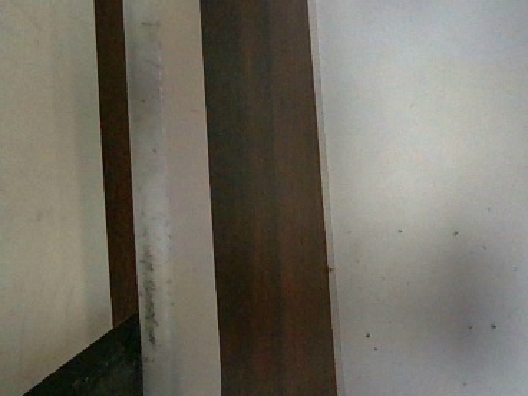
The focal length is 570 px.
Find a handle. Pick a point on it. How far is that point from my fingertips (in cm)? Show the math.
Where the fingertips would meet: at (397, 339), depth ≈ 10.2 cm
Handle: at (170, 244), depth ≈ 9.0 cm
Ahead = object depth - fingertip depth = 9.0 - 10.2 = -1.2 cm
Right of the fingertips ≈ -3.7 cm
Down from the fingertips ≈ -1.7 cm
Distance = sqrt(ahead^2 + right^2 + down^2) = sqrt((-1.2)^2 + (-3.7)^2 + (-1.7)^2) = 4.2 cm
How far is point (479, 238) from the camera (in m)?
0.24
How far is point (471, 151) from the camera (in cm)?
23.6
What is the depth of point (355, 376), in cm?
26.0
